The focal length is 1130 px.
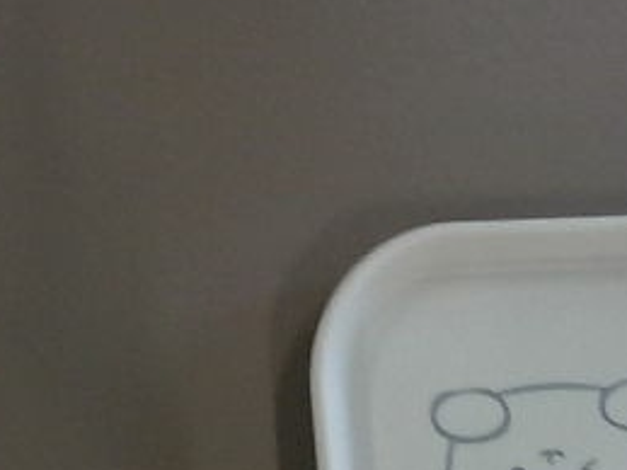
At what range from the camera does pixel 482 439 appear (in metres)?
0.26

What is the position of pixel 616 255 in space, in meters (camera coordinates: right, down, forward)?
(0.071, 0.005, 0.269)

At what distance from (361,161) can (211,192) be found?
36 millimetres

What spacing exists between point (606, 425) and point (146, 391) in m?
0.11

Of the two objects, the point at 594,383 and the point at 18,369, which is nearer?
the point at 18,369

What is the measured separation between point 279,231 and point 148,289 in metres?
0.03

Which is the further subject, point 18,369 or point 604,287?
point 604,287

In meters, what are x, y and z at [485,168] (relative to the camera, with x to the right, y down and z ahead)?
(0.040, -0.015, 0.268)

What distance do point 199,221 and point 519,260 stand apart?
0.244 feet

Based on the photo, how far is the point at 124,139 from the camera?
253 millimetres

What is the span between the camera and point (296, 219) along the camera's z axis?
0.845 feet

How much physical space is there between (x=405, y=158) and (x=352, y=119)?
15 millimetres

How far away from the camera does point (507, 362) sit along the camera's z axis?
0.26 metres

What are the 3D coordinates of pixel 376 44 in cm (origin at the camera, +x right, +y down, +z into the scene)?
(1.5, -4.4, 26.9)

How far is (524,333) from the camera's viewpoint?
262mm

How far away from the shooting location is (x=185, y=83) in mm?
258

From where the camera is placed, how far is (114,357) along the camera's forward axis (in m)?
0.24

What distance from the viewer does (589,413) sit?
0.26 metres

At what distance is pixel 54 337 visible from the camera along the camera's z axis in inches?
9.55

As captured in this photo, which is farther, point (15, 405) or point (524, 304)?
point (524, 304)
